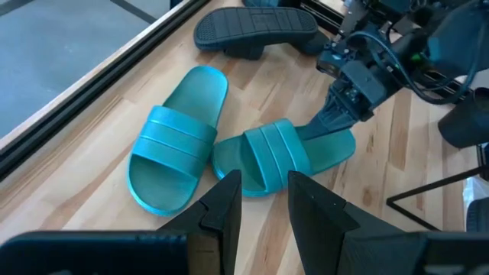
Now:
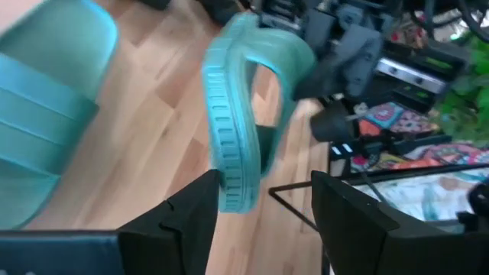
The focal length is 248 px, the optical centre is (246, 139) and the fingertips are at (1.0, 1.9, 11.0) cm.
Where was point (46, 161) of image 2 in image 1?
[190, 168]
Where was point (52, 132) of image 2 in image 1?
[191, 149]
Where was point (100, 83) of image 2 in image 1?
[218, 117]
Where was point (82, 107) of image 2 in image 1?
[207, 132]
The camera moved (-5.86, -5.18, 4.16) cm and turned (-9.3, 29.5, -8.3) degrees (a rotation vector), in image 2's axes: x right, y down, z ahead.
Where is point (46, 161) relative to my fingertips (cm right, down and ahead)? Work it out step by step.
Match in image 1: (190, 168)
Lens distortion: small
Without the rotation = (190, 168) rotated by (9.3, -29.5, 8.3) degrees = (20, 107)
Shift in y = 107 − 161 = -54 px
Pixels from centre = 107 − 139 = -32 px
Depth = (focal length × move down − pixels from centre × move ahead) ÷ shift = (248 × (-5.18) − (-32) × 4.16) ÷ (-54) = (-1284.64 − (-133.12)) ÷ (-54) = -1151.52 ÷ (-54) = 21.3 cm
Right of the camera = (x − centre x) × depth ÷ focal length = (46 − 246) × 21.3 ÷ 248 = -17.2 cm
Down from the camera = (y − centre y) × depth ÷ focal length = (161 − 139) × 21.3 ÷ 248 = 1.9 cm
From the fingertips = (right, down, depth) − fingertips = (-17.2, 1.9, 21.3) − (1.0, 1.9, 11.0) = (-18.2, 0.0, 10.3) cm
Would the fingertips close on that exact spot? no
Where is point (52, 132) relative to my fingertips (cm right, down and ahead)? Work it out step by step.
Match in image 1: (191, 149)
Lens distortion: small
Without the rotation = (191, 149) rotated by (9.3, -29.5, 8.3) degrees = (23, 82)
Shift in y = 82 − 132 = -50 px
Pixels from centre = 82 − 139 = -57 px
Depth = (focal length × move down − pixels from centre × move ahead) ÷ shift = (248 × (-5.18) − (-57) × 4.16) ÷ (-50) = (-1284.64 − (-237.12)) ÷ (-50) = -1047.52 ÷ (-50) = 21.0 cm
Right of the camera ≈ -16.7 cm
Down from the camera ≈ -0.6 cm
From the fingertips = (right, down, depth) − fingertips = (-16.7, -0.6, 21.0) − (1.0, 1.9, 11.0) = (-17.7, -2.5, 10.0) cm
Would the fingertips close on that exact spot? no
